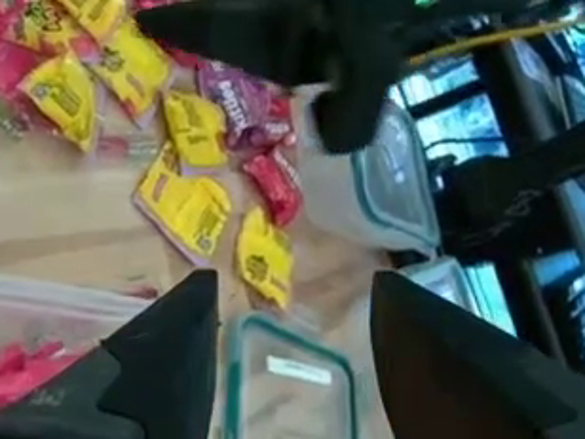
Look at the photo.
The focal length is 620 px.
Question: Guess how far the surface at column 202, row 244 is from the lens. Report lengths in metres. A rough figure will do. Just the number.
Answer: 0.49

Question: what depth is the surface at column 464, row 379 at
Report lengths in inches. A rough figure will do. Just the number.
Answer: 3

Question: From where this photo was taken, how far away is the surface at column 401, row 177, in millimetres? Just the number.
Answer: 700

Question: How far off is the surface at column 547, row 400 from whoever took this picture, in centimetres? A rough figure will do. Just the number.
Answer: 6

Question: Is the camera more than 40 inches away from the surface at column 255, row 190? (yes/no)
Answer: No

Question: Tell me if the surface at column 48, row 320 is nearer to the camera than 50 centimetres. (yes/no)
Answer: Yes

